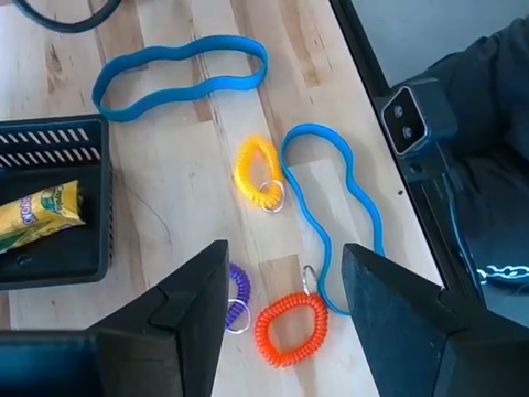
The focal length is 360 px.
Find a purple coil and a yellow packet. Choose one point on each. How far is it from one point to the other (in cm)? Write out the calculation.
Purple coil: pixel (237, 275), depth ≈ 26.2 cm
Yellow packet: pixel (12, 225), depth ≈ 24.3 cm
Offset across the image ≈ 15.8 cm
Depth offset = 26.2 - 24.3 = 1.9 cm
Straight-line distance = √(offset across the image² + depth offset²) = √(15.8² + 1.9²) = 15.9 cm
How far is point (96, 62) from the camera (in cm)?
31.7
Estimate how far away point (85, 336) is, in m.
0.036
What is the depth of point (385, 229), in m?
0.281
